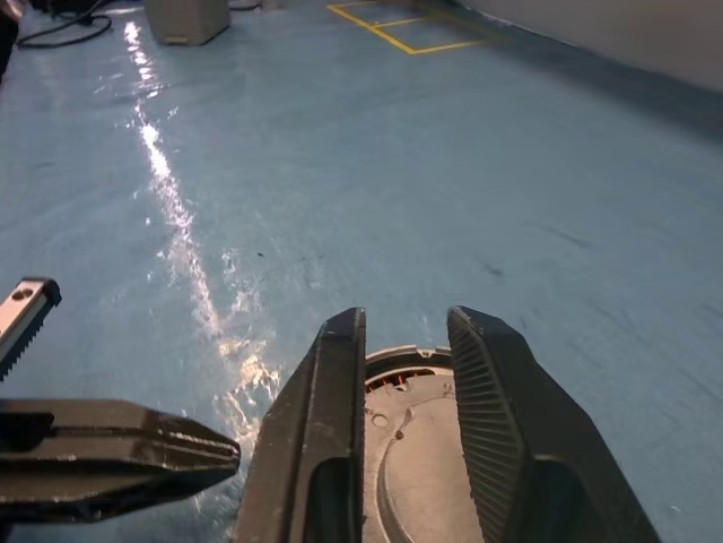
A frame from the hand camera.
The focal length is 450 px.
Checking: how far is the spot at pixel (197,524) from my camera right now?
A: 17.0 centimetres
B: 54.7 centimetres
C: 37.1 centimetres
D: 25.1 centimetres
A
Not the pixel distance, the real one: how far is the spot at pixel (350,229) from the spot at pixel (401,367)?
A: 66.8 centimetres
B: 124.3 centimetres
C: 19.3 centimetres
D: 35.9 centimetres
C
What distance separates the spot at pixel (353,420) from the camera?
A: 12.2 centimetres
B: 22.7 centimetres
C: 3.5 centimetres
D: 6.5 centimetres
D
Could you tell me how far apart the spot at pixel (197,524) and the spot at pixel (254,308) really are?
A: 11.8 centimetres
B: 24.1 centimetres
A
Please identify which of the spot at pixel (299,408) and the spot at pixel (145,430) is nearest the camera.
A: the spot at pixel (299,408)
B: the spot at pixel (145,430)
A
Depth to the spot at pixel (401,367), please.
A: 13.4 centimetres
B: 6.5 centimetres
A
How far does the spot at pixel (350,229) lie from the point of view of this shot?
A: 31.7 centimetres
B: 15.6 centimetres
A
